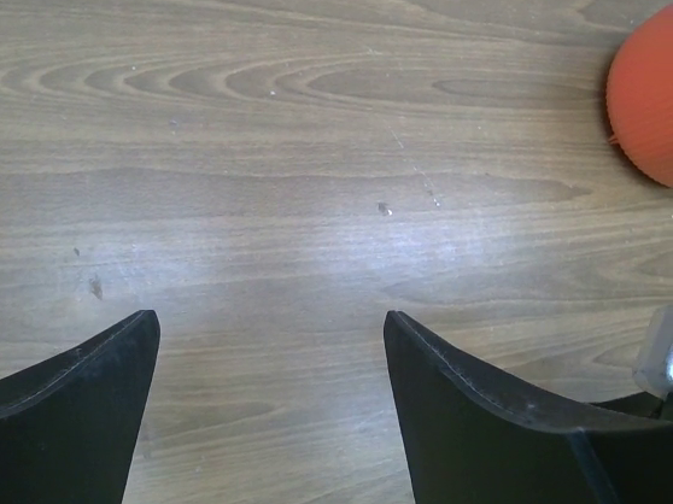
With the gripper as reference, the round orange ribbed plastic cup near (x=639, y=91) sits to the right.
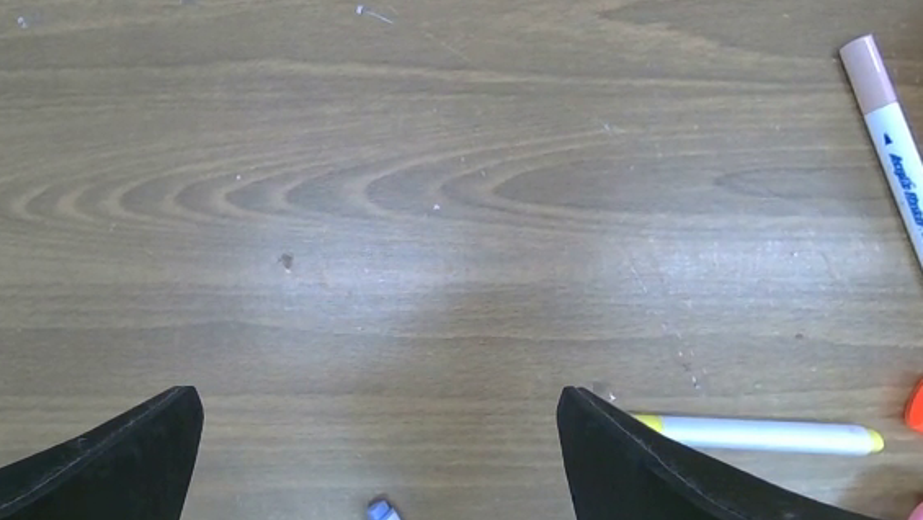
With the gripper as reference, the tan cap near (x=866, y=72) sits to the right.
